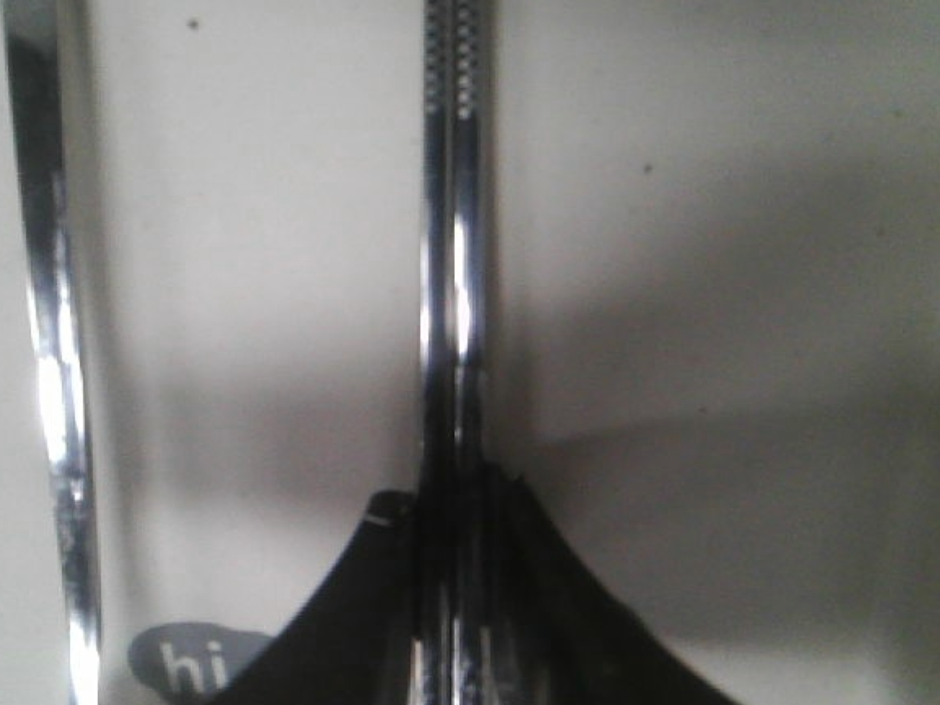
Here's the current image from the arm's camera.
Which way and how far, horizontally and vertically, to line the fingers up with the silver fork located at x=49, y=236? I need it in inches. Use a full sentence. You point straight at the silver fork located at x=49, y=236 after moving 2.4 inches to the left and 1.7 inches up.
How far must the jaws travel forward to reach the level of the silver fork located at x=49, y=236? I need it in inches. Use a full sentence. Along the tool axis, the silver fork located at x=49, y=236 sits beyond the tool tip by 0.7 inches.
